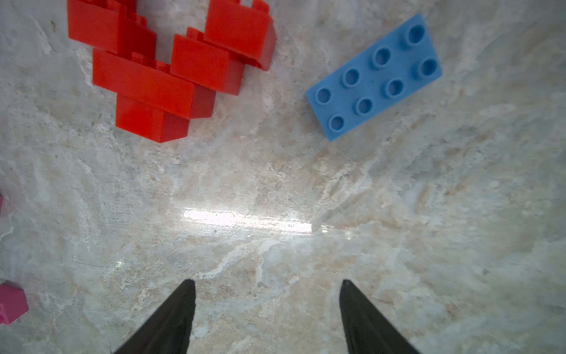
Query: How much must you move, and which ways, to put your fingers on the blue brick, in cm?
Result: That's 5.4 cm right, 8.5 cm up and 5.7 cm forward.
